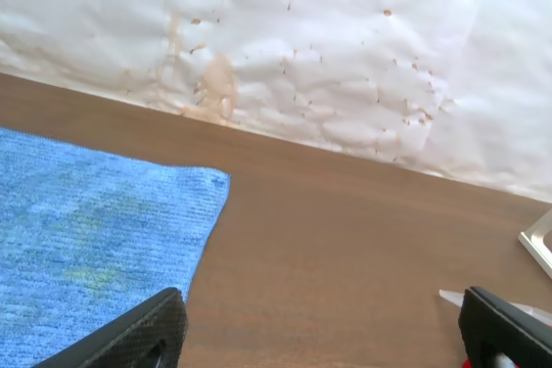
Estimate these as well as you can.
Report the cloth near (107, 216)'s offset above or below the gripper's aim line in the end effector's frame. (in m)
down: 0.100

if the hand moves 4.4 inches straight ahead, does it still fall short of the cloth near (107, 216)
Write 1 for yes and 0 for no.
1

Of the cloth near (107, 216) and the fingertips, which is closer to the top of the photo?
the cloth near (107, 216)

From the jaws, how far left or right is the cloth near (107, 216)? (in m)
left: 0.220

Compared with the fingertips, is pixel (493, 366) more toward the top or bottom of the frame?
bottom

